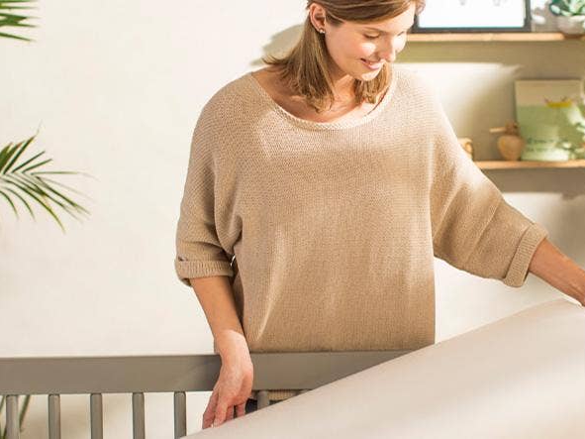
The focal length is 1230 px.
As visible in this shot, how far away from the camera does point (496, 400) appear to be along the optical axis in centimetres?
156

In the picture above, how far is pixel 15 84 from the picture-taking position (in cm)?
335

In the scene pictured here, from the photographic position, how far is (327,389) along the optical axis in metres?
1.68

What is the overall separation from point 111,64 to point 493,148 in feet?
3.55

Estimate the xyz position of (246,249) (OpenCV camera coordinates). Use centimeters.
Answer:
(-7, 4, 187)

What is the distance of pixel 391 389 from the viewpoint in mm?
1627

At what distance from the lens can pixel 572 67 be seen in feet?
11.2

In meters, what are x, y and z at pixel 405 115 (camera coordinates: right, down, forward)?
(0.17, -0.16, 1.84)

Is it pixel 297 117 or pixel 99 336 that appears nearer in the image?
pixel 297 117

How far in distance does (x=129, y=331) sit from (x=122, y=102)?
648 millimetres

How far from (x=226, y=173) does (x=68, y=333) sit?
1.80 metres

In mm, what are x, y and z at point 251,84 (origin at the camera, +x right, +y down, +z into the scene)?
(-60, -202, 1857)

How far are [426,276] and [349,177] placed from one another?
0.70 feet

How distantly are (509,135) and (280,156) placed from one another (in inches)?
66.4

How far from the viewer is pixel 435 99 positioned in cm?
189

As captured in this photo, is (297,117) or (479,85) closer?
(297,117)

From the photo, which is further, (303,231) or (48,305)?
(48,305)

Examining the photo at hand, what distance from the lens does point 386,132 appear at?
1825 mm

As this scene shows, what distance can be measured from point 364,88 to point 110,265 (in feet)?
5.83

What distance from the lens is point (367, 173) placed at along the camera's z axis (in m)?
1.81

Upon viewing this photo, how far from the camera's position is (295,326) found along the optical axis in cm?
190
